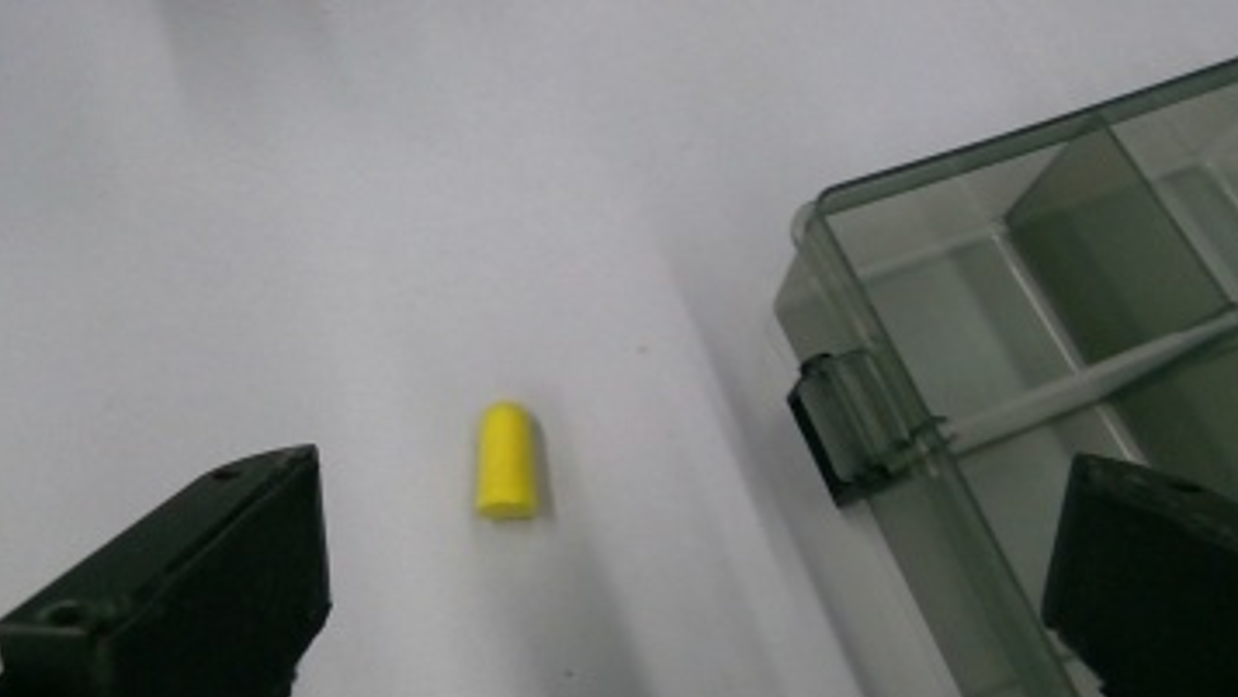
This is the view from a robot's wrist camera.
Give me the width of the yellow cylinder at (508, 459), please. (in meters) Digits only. 0.011
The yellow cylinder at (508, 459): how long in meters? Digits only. 0.024
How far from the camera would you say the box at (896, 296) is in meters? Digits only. 0.179
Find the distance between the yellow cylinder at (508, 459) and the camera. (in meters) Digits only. 0.156
